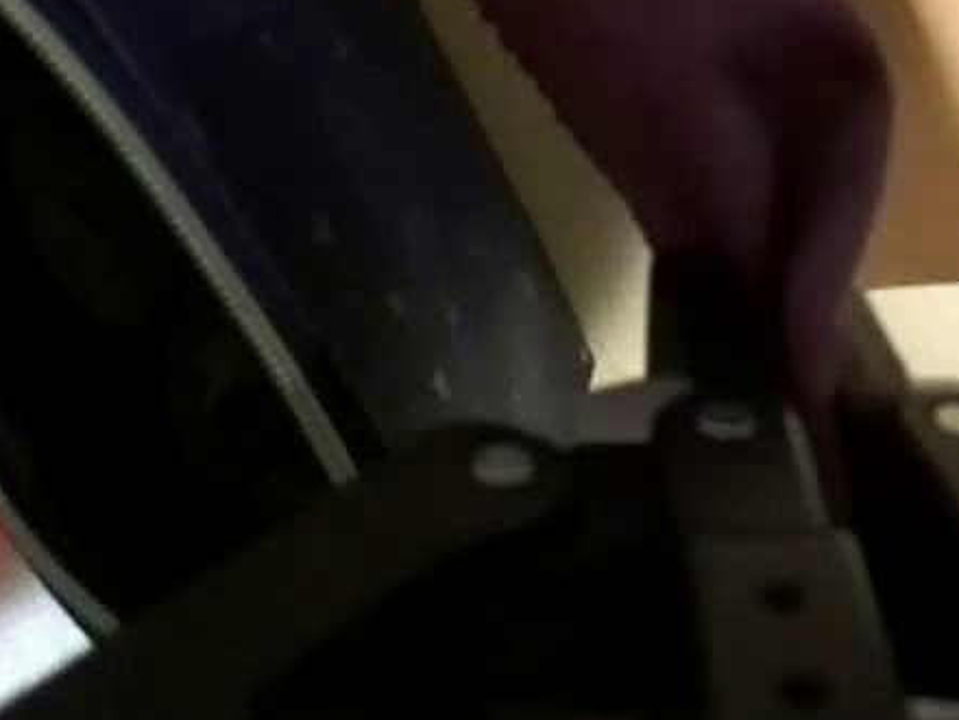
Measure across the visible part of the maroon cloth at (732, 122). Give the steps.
Actual size ≈ 2.8 cm
Edge pixels: (627, 199), (863, 27)
Apparent size = √((863 − 627)² + (199 − 27)²) = 292 px
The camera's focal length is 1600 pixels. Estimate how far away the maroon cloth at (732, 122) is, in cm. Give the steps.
Depth = focal length × actual size / apparent size = 1600 × 2.8 / 292 = 15.3 cm
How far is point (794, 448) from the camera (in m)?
0.127
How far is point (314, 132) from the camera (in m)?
0.220
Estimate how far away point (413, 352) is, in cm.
21.9
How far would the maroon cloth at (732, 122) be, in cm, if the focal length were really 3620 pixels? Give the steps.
Depth = focal length × actual size / apparent size = 3620 × 2.8 / 292 = 34.7 cm
